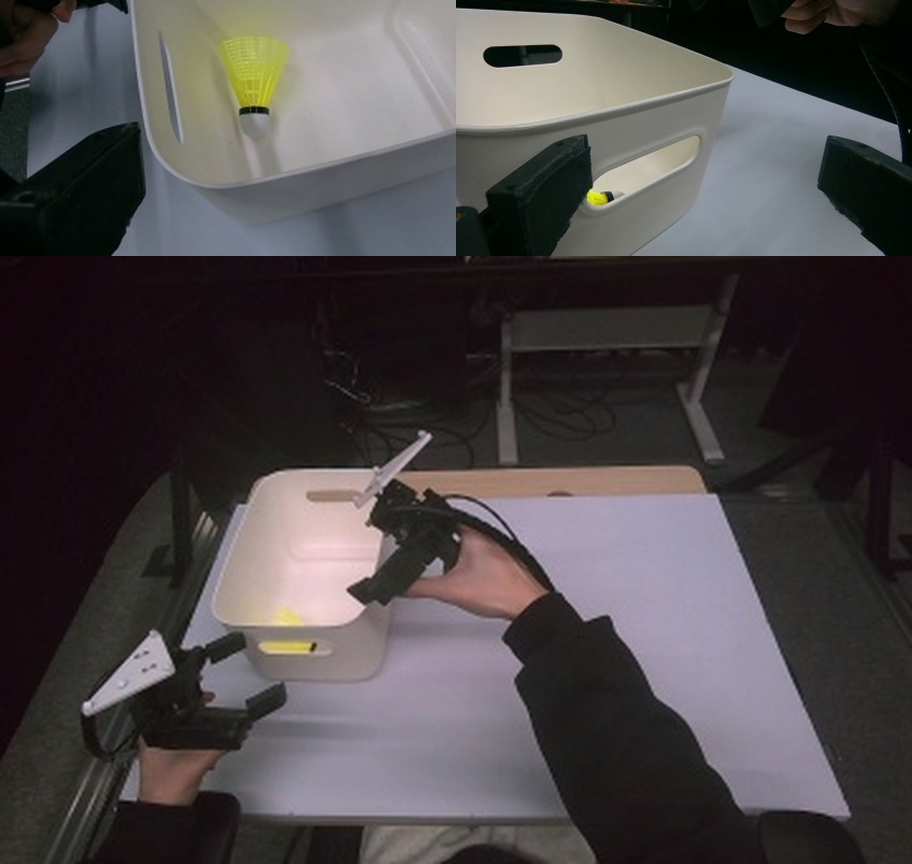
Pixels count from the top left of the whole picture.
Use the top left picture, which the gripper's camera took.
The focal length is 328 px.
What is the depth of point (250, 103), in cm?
27.8
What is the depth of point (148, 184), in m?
0.281
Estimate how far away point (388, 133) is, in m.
0.292
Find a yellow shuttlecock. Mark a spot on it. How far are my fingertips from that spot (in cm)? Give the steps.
Where the fingertips would meet: pixel (296, 127), depth: about 11.2 cm
Yellow shuttlecock: pixel (253, 81), depth: about 27.7 cm
Ahead = object depth - fingertip depth = 27.7 - 11.2 = 16.5 cm
Right of the fingertips: about -2.3 cm
Down from the fingertips: about -2.9 cm
Total distance = sqrt(ahead^2 + right^2 + down^2) = sqrt(16.5^2 + (-2.3)^2 + (-2.9)^2) = 16.9 cm
